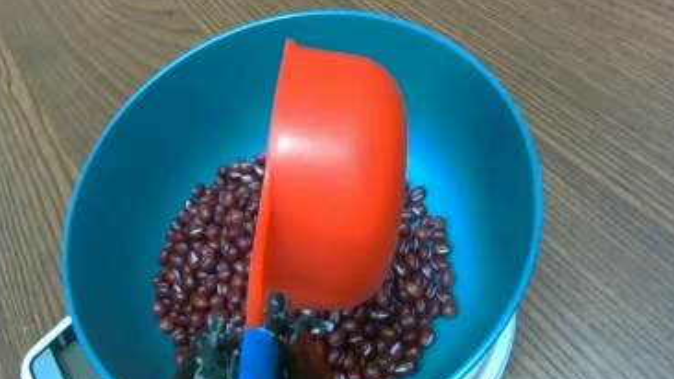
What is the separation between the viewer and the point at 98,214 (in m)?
0.229

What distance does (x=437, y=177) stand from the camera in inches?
10.26

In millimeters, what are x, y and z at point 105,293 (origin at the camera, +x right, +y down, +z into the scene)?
(-86, 39, 218)

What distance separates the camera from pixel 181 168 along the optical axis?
0.267 metres

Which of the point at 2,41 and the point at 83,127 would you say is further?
the point at 2,41

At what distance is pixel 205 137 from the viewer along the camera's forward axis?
27.1cm

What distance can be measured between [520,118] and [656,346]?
12.7 cm

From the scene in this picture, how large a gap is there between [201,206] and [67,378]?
106 millimetres

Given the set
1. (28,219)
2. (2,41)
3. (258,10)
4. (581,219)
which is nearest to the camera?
(581,219)

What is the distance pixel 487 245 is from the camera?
0.230m

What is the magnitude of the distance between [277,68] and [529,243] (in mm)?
134

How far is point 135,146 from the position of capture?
245 mm

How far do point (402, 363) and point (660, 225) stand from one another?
0.144 m

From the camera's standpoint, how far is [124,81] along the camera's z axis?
394 millimetres

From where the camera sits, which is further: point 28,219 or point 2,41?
point 2,41

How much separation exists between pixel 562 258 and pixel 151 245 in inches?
7.25

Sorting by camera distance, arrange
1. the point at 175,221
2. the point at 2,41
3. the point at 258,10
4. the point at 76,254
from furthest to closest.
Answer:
1. the point at 2,41
2. the point at 258,10
3. the point at 175,221
4. the point at 76,254

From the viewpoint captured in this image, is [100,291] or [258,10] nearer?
[100,291]

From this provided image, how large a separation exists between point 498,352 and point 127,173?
0.543ft

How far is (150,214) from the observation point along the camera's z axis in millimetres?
254

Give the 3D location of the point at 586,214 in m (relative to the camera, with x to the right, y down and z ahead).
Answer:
(0.116, 0.011, 0.295)

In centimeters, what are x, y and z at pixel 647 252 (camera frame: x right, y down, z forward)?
(13.6, 2.7, 28.2)

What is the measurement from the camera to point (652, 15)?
1.139ft
